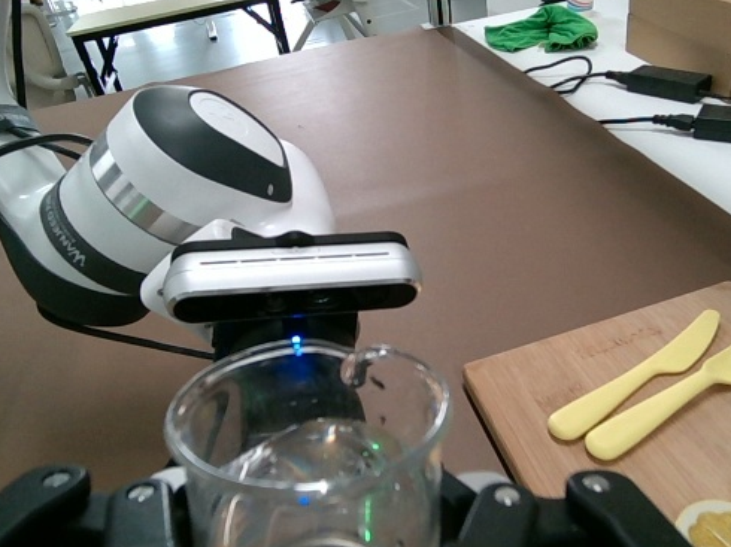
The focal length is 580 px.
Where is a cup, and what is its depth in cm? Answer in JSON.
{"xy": [306, 443], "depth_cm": 14.1}
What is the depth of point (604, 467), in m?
0.348
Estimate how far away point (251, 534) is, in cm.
9.5
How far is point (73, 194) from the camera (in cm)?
34.3
